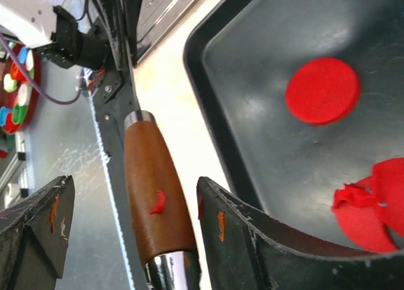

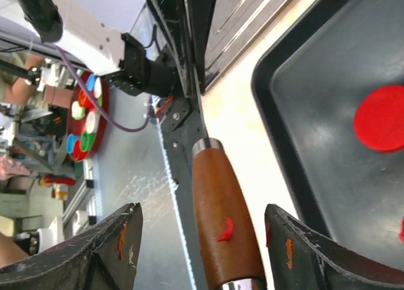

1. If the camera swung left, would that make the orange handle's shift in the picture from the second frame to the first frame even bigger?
no
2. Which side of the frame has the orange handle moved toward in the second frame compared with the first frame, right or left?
right
